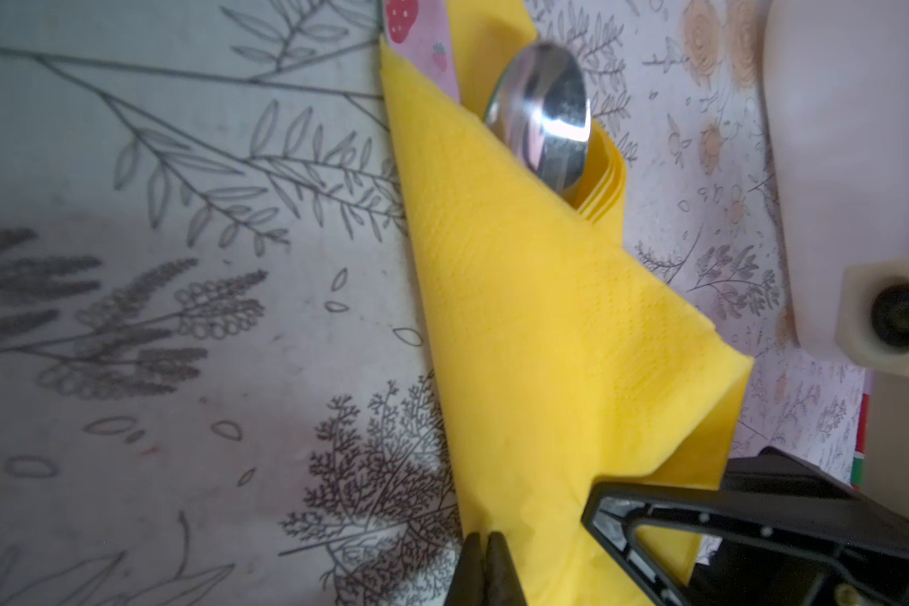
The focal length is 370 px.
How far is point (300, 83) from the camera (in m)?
0.071
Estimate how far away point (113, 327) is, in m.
0.059
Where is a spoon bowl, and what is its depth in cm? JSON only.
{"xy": [538, 112], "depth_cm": 8.1}
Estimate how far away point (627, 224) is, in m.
0.133
